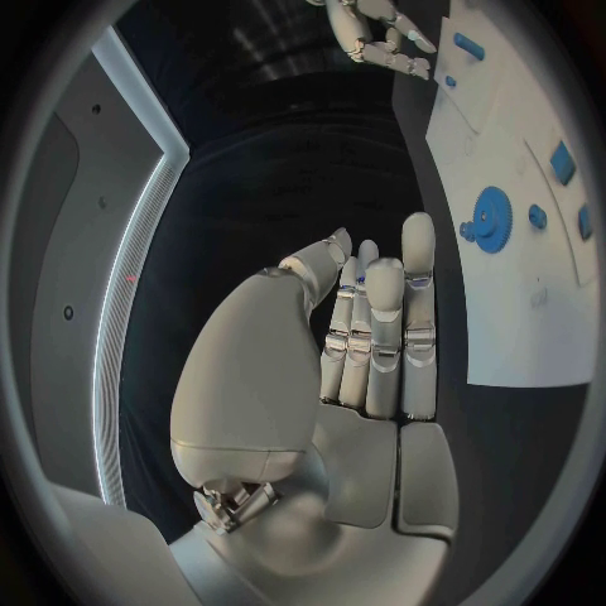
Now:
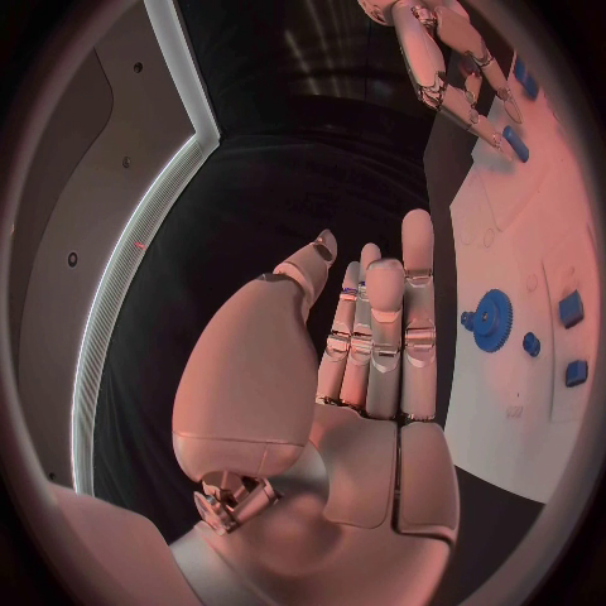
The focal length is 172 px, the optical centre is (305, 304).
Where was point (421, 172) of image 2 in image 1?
[393, 125]
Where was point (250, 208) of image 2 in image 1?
[231, 207]
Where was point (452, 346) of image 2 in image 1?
[457, 269]
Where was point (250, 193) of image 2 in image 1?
[229, 193]
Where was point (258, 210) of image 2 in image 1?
[239, 206]
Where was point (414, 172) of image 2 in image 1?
[387, 126]
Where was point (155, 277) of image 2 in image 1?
[152, 304]
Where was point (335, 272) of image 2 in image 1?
hidden
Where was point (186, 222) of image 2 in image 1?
[171, 242]
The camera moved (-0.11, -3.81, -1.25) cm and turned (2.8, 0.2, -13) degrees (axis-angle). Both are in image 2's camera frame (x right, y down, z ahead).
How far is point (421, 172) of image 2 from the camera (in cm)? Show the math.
In image 1: (393, 125)
Lens distortion: too large to triangulate
Estimated depth ≈ 74.2 cm
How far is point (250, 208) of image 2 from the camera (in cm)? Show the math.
In image 1: (231, 207)
Lens distortion: too large to triangulate
Estimated depth ≈ 80.4 cm
